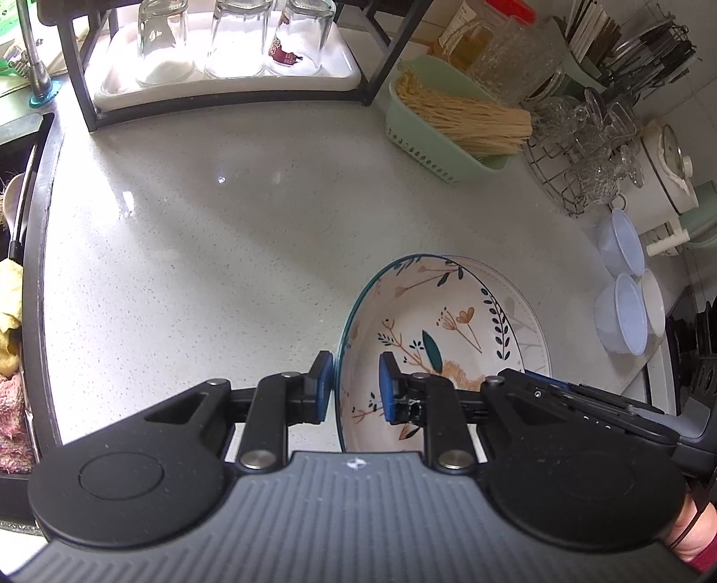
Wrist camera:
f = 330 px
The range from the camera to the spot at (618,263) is 40.6 cm.
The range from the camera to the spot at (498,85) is 31.7 cm.
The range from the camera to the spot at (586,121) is 34.0 cm.
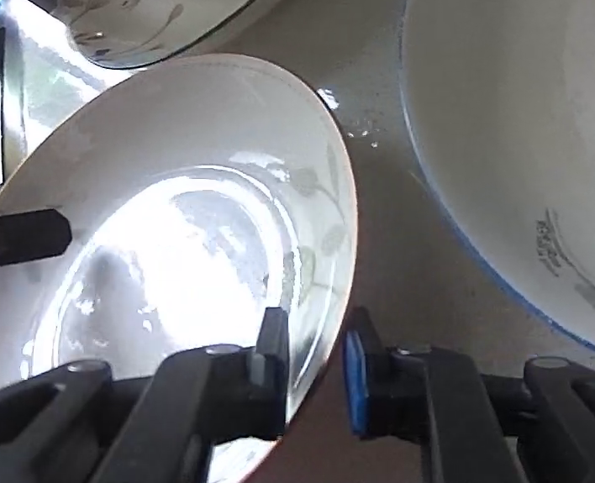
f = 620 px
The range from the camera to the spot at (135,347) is 19.8 cm.
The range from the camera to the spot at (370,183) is 21.8 cm.
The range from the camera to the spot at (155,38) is 29.7 cm.
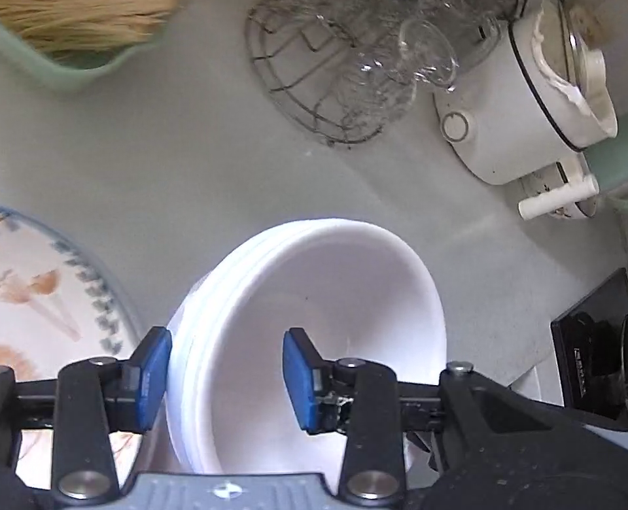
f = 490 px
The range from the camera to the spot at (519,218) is 62.7 cm.
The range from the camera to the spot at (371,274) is 20.0 cm.
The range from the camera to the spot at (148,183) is 31.7 cm.
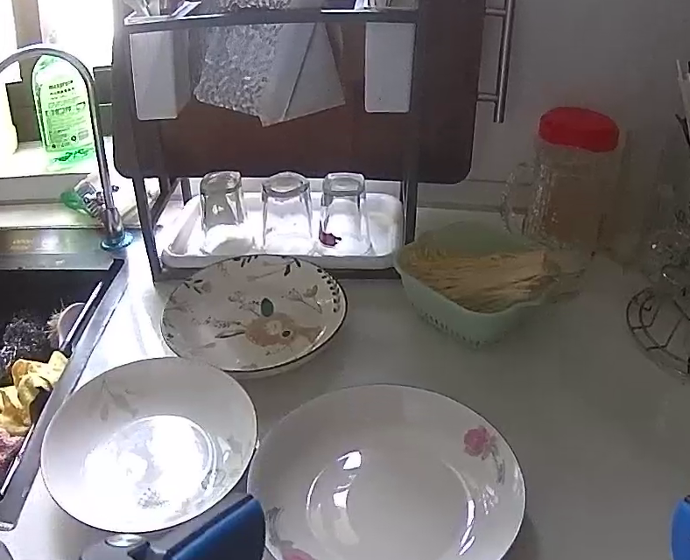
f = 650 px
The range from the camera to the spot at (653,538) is 44.0 cm.
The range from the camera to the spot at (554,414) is 55.5 cm.
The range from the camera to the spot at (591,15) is 67.1 cm.
